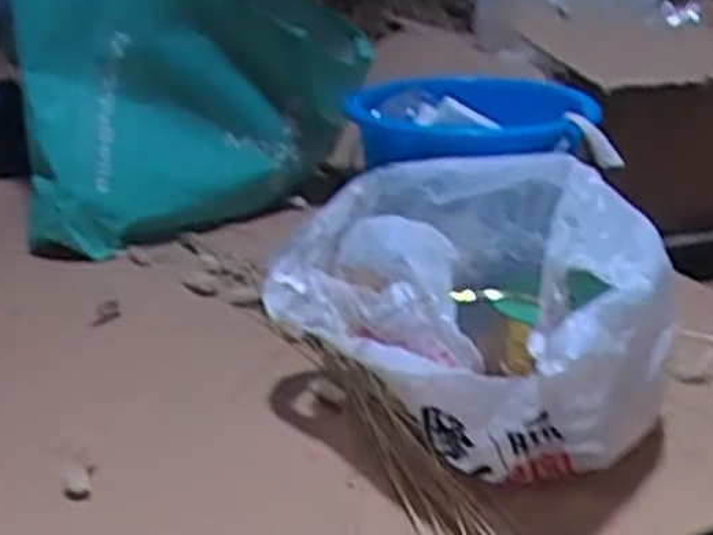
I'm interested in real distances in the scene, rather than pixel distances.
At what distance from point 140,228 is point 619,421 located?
0.58 meters

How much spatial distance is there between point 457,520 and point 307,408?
0.18 meters

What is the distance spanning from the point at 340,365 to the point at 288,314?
14.5 centimetres

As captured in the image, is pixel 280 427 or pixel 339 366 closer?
pixel 280 427

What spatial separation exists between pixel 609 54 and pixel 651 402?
896 mm

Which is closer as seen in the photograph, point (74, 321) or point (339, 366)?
point (339, 366)

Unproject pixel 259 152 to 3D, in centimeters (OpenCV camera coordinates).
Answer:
(-10.8, -12.7, 104.2)

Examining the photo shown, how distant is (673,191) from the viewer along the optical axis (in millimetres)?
1077

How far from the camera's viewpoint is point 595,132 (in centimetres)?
73.4

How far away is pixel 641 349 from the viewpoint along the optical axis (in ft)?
1.74

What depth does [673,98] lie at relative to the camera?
99.9cm

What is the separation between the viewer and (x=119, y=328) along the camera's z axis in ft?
2.78

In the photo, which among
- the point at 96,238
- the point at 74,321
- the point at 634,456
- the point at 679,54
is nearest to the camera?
the point at 634,456

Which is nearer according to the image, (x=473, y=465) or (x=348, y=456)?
(x=473, y=465)

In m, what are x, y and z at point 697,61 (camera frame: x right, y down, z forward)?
(0.494, -0.299, 1.337)

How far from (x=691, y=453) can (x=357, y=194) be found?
0.964 feet

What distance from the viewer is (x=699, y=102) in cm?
101.7

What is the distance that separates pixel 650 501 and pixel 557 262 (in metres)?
0.17

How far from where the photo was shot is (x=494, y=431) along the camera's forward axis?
0.53m

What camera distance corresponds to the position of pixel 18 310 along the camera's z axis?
86.1 centimetres

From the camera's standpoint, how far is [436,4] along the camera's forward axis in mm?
2119

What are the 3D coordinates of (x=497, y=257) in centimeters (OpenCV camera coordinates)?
(10.4, -0.8, 68.8)

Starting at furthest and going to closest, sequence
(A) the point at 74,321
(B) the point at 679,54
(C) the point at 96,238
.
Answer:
(B) the point at 679,54
(C) the point at 96,238
(A) the point at 74,321
